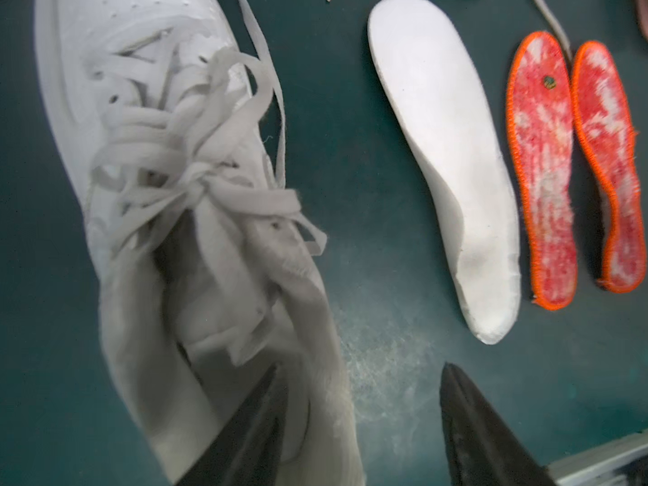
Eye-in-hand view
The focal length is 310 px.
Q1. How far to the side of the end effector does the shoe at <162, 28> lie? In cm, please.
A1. 9.5 cm left

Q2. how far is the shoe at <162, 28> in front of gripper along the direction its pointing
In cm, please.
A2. roughly 10.1 cm

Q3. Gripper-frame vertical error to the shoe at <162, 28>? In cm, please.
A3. 9.6 cm up

